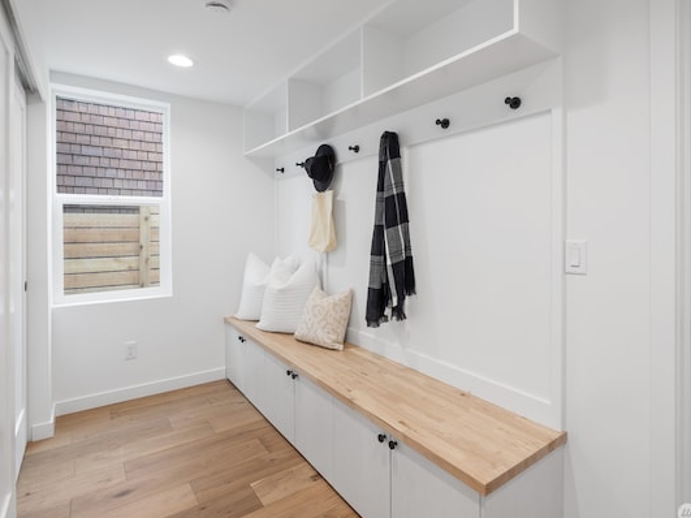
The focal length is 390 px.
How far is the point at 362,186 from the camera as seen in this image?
8.24 ft

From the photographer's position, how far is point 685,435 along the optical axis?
1.24 m

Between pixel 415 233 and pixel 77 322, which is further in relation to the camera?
pixel 77 322

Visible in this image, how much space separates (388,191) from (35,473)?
2458 mm

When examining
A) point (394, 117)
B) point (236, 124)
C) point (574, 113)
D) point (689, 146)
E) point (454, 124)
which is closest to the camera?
point (689, 146)

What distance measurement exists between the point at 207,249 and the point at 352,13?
7.16 feet

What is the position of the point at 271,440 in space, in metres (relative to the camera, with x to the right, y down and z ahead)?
(-0.46, 1.14, 2.48)

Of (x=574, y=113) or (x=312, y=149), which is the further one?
(x=312, y=149)

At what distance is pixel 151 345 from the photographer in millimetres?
3176

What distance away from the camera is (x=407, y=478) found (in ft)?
4.94

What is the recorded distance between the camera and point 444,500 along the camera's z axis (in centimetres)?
136

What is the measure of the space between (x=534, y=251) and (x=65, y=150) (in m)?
3.18

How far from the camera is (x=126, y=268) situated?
3172 mm

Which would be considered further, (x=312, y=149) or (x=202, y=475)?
(x=312, y=149)

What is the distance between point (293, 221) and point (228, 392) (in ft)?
4.93

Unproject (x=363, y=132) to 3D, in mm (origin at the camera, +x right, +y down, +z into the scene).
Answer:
(115, -783, 2414)

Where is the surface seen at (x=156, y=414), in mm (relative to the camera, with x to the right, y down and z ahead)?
(-1348, 1114, 2858)

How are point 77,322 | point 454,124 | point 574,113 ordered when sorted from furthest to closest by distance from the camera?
1. point 77,322
2. point 454,124
3. point 574,113

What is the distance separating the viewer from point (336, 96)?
2.80 m

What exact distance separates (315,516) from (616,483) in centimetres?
125

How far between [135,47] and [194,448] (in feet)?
8.00

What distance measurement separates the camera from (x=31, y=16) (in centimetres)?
179

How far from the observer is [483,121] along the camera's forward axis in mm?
1714
